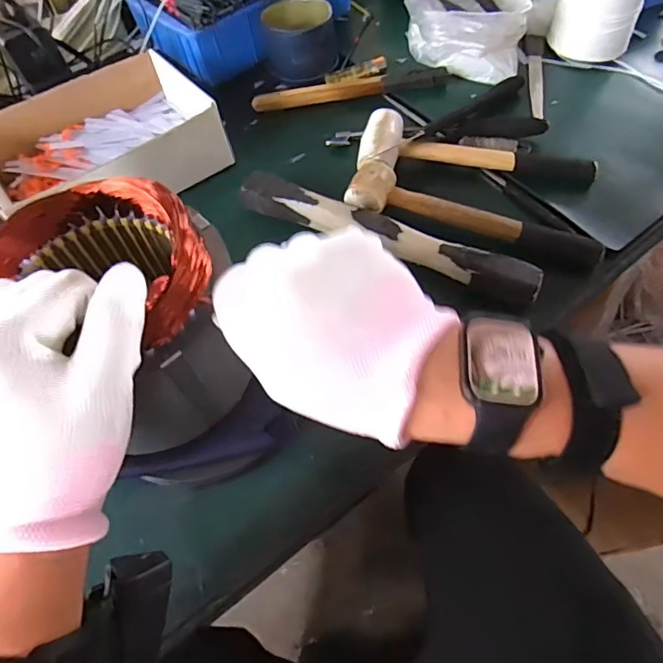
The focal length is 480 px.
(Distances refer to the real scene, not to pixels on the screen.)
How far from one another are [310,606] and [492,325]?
97.6 cm

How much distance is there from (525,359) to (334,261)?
3.70 inches

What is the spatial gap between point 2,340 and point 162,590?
165 mm

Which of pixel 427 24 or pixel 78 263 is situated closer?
pixel 78 263

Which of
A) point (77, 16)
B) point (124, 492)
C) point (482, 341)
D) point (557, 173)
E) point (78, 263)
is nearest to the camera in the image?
point (482, 341)

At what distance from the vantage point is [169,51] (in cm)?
71.2

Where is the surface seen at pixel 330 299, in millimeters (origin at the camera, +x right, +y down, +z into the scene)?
(0, -15, 211)

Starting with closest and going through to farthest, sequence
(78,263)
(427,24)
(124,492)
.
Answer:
(78,263) → (124,492) → (427,24)

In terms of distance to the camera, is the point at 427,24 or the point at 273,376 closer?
the point at 273,376

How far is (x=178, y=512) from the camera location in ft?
1.292

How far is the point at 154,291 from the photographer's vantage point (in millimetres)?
275

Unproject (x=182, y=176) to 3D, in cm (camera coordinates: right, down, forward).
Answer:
(-16.8, -17.8, 54.7)

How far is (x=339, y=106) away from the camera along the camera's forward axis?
64.8cm

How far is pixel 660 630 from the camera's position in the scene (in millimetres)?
951

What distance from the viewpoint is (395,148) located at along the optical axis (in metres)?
0.536

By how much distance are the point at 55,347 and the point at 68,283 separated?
32mm

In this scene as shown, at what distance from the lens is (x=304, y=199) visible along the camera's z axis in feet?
1.653

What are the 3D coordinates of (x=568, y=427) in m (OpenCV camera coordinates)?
(0.102, 0.041, 0.206)

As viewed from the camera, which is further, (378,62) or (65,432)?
(378,62)

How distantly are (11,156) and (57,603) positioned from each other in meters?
0.557

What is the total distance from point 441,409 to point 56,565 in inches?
7.46

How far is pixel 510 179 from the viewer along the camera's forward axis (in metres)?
0.524

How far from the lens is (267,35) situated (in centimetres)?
63.8
